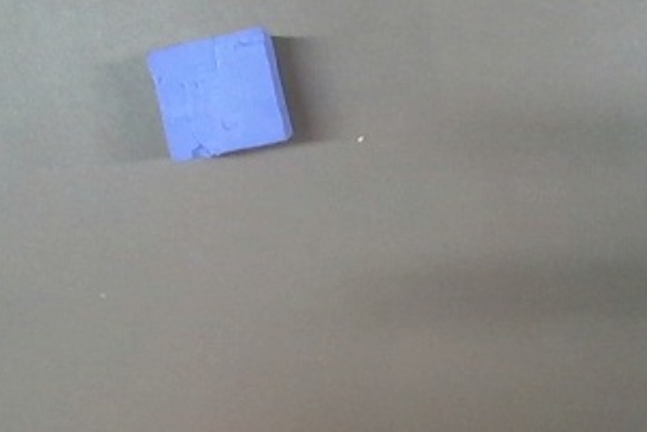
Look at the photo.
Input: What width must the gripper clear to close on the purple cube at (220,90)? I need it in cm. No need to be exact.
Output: That'd be about 6 centimetres.
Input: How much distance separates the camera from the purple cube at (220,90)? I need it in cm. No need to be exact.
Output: 43 centimetres from the camera.
